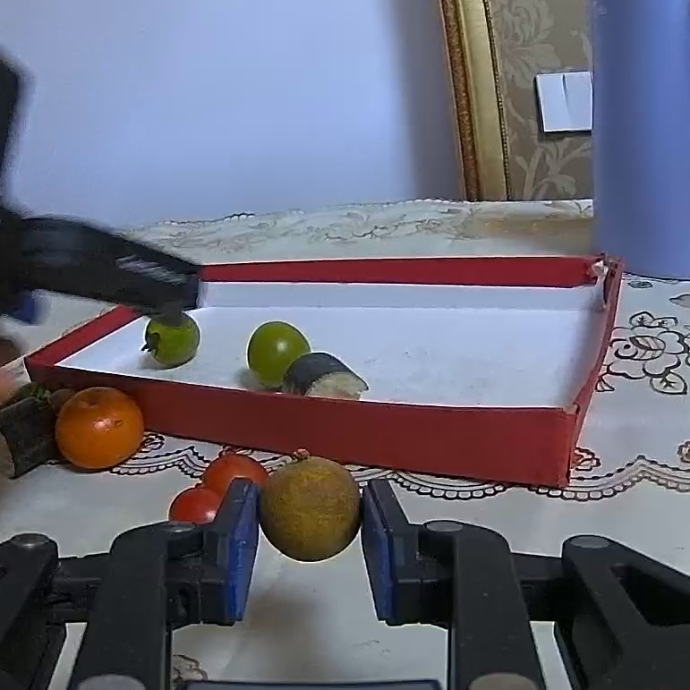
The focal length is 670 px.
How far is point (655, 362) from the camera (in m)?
0.33
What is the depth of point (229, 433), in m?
0.32
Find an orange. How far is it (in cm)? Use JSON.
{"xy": [99, 423], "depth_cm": 31.3}
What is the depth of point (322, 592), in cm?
21.7
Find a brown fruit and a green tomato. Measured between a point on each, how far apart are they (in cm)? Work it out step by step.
Brown fruit: at (308, 499), depth ≈ 13.0 cm
Green tomato: at (278, 334), depth ≈ 36.2 cm
Offset across the image ≈ 3.7 cm
Depth offset = 36.2 - 13.0 = 23.2 cm
Straight-line distance = √(offset across the image² + depth offset²) = √(3.7² + 23.2²) = 23.5 cm
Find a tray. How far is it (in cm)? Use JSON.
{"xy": [477, 358], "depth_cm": 36.7}
